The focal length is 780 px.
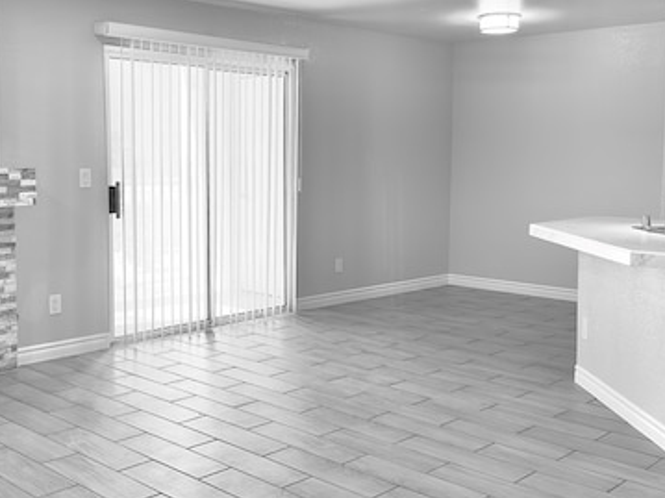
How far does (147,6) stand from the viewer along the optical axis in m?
5.52

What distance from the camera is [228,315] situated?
6294 mm

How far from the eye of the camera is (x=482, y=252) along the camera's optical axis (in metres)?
8.26

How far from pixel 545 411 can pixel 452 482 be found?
1.13 metres

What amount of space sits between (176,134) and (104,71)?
2.32 ft

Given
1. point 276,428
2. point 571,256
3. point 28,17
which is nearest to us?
point 276,428

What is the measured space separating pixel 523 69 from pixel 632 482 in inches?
205

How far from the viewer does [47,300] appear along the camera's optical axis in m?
5.10

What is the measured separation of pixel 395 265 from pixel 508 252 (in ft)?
3.82

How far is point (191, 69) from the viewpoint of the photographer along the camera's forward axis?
575 centimetres

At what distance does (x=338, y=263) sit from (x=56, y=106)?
3120 mm

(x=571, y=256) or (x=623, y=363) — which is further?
(x=571, y=256)

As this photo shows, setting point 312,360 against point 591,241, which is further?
point 312,360

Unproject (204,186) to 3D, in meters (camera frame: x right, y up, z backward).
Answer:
(-0.98, 0.48, -5.92)

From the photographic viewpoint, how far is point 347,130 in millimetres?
7258

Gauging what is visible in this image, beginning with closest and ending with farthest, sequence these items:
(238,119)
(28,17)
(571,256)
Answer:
(28,17), (238,119), (571,256)

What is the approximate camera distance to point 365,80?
7364mm

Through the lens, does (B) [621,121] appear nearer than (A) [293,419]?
No

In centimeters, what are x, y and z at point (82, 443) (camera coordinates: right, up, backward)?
(-119, -92, -370)

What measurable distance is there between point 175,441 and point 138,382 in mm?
1041

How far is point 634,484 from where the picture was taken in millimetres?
3409

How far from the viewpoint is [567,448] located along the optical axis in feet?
12.4

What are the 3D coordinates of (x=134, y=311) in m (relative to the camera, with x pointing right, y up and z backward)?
(-1.43, -0.45, -5.60)
